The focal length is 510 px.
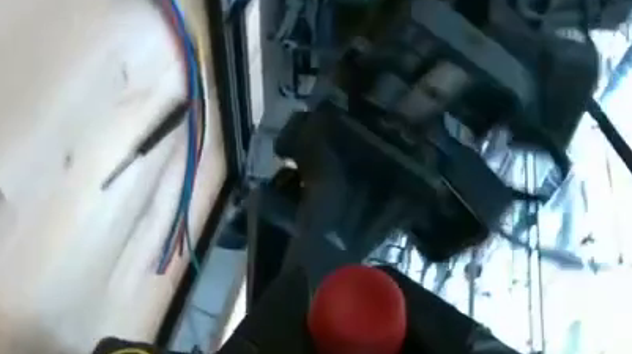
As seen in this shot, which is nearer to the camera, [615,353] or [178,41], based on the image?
[178,41]

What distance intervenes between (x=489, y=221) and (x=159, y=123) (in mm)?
358

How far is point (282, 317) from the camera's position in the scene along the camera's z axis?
0.08 metres

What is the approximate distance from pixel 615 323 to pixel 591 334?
6.53 inches

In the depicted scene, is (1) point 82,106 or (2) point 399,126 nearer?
(2) point 399,126

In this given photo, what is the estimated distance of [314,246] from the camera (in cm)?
17.8

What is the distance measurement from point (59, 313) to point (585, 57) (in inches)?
15.54

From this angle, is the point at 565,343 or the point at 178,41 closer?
the point at 178,41

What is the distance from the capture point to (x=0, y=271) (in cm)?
31.2

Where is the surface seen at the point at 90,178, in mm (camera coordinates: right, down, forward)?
(-181, 1, 398)

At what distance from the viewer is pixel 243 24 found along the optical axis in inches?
25.39

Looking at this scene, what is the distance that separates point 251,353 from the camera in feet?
0.21

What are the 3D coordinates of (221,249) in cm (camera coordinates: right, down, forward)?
(-13.7, 10.5, 72.5)

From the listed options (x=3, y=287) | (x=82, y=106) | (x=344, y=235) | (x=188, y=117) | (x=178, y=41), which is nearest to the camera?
(x=344, y=235)

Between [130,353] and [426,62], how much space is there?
274 millimetres

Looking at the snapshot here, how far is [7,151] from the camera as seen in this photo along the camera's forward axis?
29.9cm

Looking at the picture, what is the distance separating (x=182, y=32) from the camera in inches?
20.07

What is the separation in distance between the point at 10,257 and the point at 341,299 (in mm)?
318

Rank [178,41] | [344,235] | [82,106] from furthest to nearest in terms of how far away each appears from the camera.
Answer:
1. [178,41]
2. [82,106]
3. [344,235]

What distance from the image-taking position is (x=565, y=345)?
3401mm

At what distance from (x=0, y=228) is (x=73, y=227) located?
7.9 cm

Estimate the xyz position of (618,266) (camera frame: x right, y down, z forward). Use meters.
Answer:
(2.050, 0.614, 3.545)

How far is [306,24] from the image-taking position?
167.94 inches
